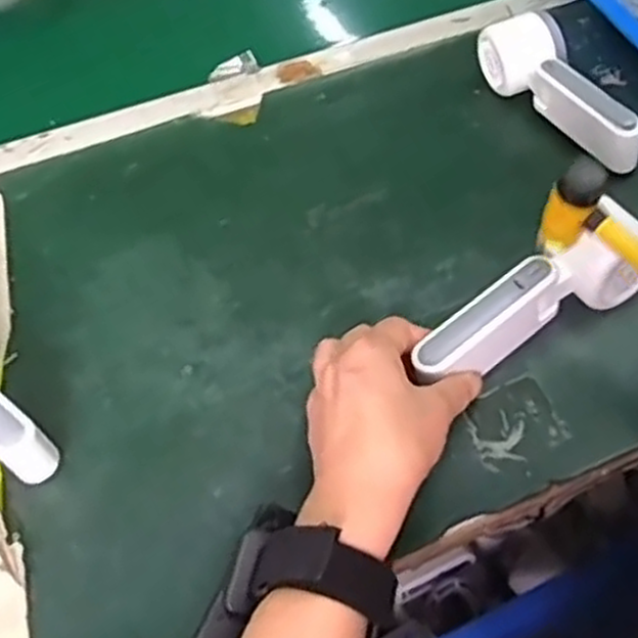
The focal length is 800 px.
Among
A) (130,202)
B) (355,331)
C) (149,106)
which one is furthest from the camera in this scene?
(149,106)

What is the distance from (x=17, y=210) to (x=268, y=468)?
30.7 centimetres

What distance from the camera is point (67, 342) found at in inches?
21.29

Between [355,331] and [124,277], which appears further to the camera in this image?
[124,277]

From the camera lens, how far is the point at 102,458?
0.482m

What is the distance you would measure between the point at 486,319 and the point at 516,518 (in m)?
0.105

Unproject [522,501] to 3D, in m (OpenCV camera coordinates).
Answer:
(0.107, 0.094, 0.421)

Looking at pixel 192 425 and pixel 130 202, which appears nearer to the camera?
pixel 192 425

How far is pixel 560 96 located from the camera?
0.555 m

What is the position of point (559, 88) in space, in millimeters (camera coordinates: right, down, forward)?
(175, -167, 549)

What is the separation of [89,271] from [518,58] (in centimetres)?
35.4

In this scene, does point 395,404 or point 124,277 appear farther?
point 124,277

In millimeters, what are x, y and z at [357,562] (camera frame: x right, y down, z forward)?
(17, 99, 346)

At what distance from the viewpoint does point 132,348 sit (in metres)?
0.530

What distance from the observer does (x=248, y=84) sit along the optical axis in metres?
0.677

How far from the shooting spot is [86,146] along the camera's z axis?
2.157 ft

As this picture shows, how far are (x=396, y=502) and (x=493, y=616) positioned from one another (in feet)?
1.554

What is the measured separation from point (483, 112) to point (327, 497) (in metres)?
0.374

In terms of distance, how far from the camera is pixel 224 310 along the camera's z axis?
536 millimetres

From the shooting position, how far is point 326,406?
402mm

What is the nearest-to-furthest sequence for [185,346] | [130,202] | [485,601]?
[185,346] → [130,202] → [485,601]

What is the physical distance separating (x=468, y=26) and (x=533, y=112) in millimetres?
139

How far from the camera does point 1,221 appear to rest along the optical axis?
24.48 inches
